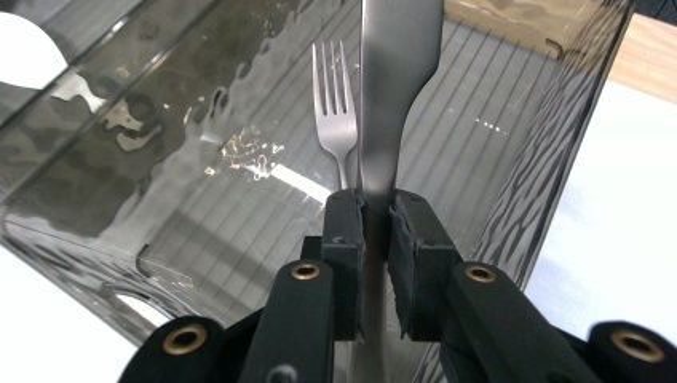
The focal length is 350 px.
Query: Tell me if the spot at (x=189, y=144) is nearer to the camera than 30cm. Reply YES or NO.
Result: YES
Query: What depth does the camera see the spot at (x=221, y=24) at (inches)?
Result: 6.1in
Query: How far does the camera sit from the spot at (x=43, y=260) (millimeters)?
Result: 105mm
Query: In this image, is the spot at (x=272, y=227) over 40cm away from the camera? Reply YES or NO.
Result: NO
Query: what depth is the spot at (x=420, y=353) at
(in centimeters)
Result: 15.8cm
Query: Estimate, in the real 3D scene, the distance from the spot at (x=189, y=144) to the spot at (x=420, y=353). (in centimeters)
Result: 15.3cm
